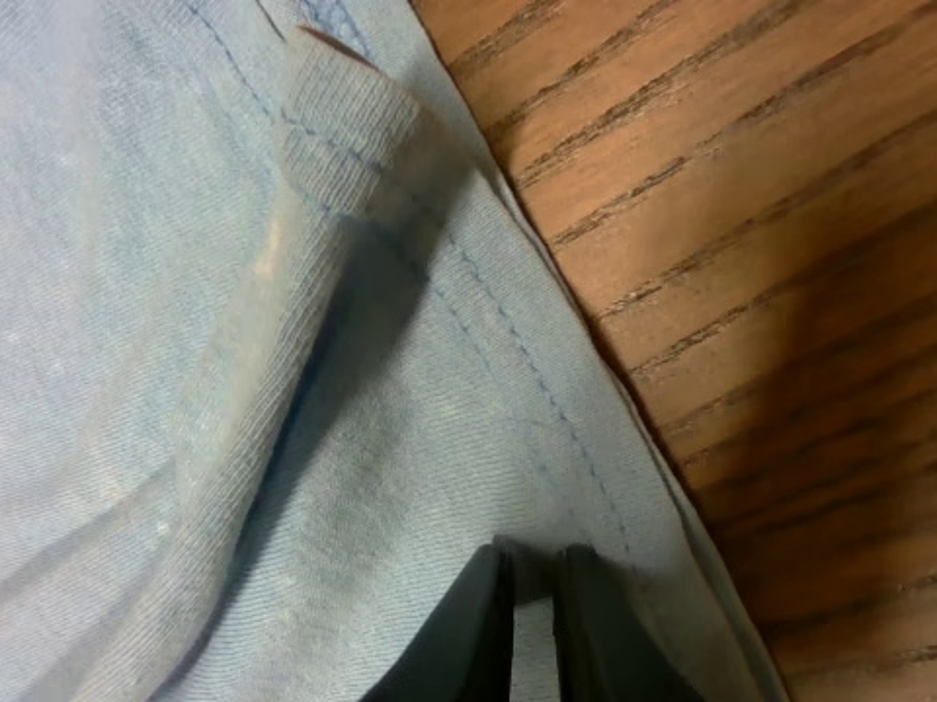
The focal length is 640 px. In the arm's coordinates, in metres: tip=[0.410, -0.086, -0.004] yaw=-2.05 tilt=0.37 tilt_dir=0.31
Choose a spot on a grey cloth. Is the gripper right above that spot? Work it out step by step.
Grey cloth: pixel (266, 387)
Where the gripper would land: (533, 573)
Gap right in the image ~ -0.043 m
Gap up in the image ~ 0.027 m
Image right, in the arm's axes = (cos(yaw), sin(yaw)) = (cos(-2.05), sin(-2.05)) = (-0.461, -0.887)
Image up, in the arm's axes = (-sin(yaw), cos(yaw)) = (0.887, -0.461)
Move = gap right * image right + gap up * image up = -0.043 * (-0.461, -0.887) + 0.027 * (0.887, -0.461) = (0.044, 0.026) m
Goal = tip + move = (0.410, -0.086) + (0.044, 0.026) = (0.454, -0.060) m
Length of the move = sqrt(0.044**2 + 0.026**2) = 0.051 m
Lined up (within 0.02 m)? 0.051 >= 0.02, so no
